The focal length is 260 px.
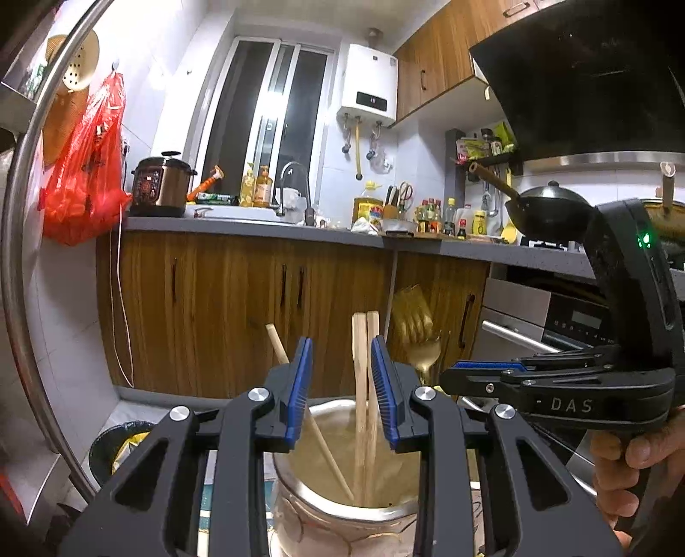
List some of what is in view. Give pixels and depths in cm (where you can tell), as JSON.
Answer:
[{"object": "steel shelf rail", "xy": [13, 257]}, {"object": "grey counter", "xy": [257, 225], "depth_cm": 85.0}, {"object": "cream ceramic holder", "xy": [343, 497]}]

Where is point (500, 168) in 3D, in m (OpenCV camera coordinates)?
(0.794, -0.559, 1.041)

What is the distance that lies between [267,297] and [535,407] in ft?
2.975

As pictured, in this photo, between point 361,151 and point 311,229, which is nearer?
point 311,229

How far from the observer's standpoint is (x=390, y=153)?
1.521 m

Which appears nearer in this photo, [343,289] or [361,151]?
[343,289]

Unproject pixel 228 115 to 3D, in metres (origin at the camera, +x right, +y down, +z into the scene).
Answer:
(-0.715, -1.064, 1.345)

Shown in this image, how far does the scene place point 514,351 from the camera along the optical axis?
0.488 m

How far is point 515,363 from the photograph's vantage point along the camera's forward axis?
14.0cm

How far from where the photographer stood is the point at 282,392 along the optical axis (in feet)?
0.275

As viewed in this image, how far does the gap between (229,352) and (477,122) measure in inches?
64.56

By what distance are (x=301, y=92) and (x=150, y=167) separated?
1189 mm

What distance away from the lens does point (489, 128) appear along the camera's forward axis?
104.1cm

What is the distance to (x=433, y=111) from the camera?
1.156 metres

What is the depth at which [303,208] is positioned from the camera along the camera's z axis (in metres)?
1.413

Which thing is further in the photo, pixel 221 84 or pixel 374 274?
pixel 221 84

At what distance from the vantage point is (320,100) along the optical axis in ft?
4.963

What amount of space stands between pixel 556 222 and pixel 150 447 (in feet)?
2.873
